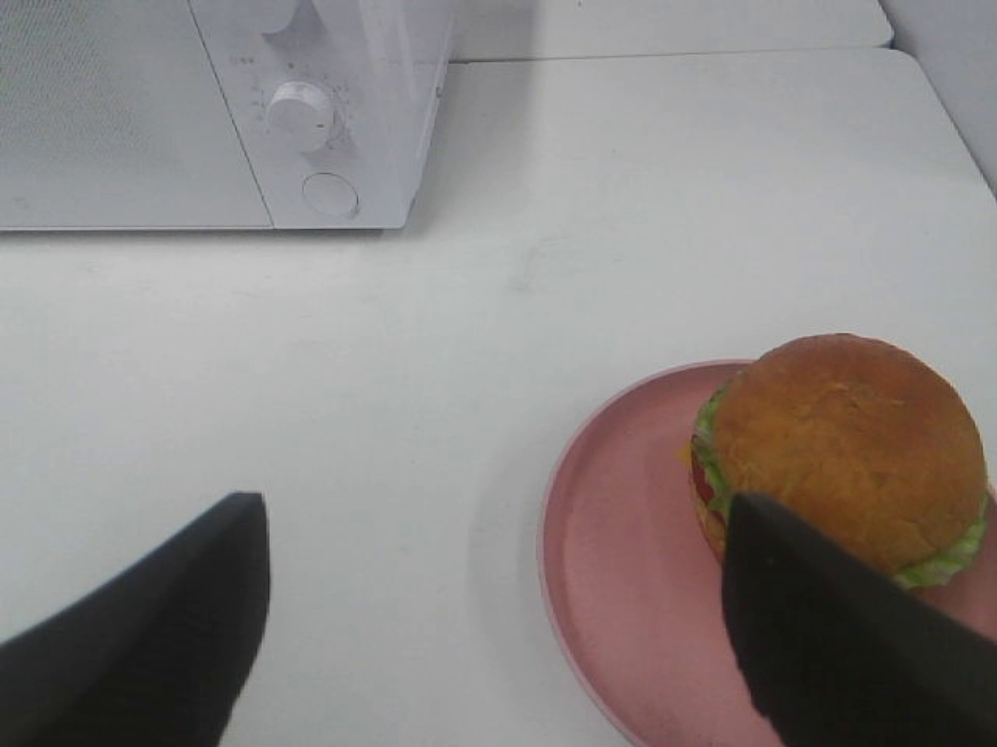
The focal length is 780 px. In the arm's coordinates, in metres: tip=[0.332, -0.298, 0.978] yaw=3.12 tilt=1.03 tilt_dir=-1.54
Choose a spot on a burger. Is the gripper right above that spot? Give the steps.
Burger: at (841, 450)
Spot straight below the gripper: below the image
Gap right in the image ≈ 0.119 m
Gap up in the image ≈ 0.097 m
Image right, in the arm's axes = (cos(yaw), sin(yaw)) = (cos(3.12), sin(3.12)) = (-1.000, 0.022)
Image up, in the arm's axes = (-sin(yaw), cos(yaw)) = (-0.022, -1.000)
Move = gap right × image right + gap up × image up = 0.119 × (-1.000, 0.022) + 0.097 × (-0.022, -1.000) = (-0.121, -0.094) m
Goal = tip + move = (0.332, -0.298) + (-0.121, -0.094) = (0.211, -0.392) m
Length of the move = √((-0.121)² + (-0.094)²) = 0.153 m
Lined up (within 0.02 m)? 0.153 ≥ 0.02, so no
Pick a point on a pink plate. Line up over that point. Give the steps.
Pink plate: at (623, 547)
Spot straight below the gripper: below the image
Gap right in the image ≈ 0.047 m
Gap up in the image ≈ 0.103 m
Image right, in the arm's axes = (cos(yaw), sin(yaw)) = (cos(3.12), sin(3.12)) = (-1.000, 0.022)
Image up, in the arm's axes = (-sin(yaw), cos(yaw)) = (-0.022, -1.000)
Move = gap right × image right + gap up × image up = 0.047 × (-1.000, 0.022) + 0.103 × (-0.022, -1.000) = (-0.049, -0.102) m
Goal = tip + move = (0.332, -0.298) + (-0.049, -0.102) = (0.283, -0.400) m
Length of the move = √((-0.049)² + (-0.102)²) = 0.113 m
Lined up before moving (within 0.02 m)? 0.113 ≥ 0.02, so no
